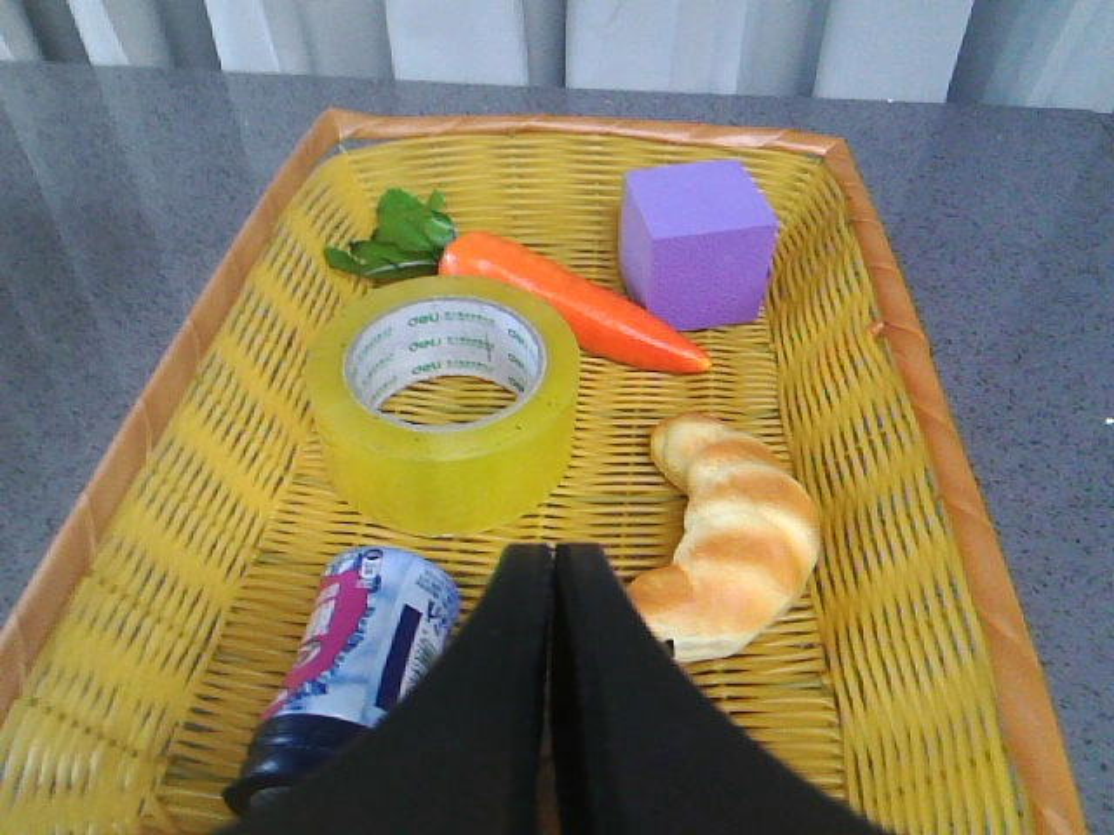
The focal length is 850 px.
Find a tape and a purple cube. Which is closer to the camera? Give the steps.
Tape: at (420, 477), depth ~ 31.7 cm
Purple cube: at (698, 225), depth ~ 39.3 cm
Comparison: 31.7 < 39.3
Closer: tape
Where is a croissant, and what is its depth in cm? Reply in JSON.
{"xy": [749, 548], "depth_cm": 29.6}
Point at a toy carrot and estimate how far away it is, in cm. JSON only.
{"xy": [415, 242], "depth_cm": 42.4}
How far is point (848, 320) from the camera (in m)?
0.379
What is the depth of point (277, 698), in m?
0.251
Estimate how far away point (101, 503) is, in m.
0.269
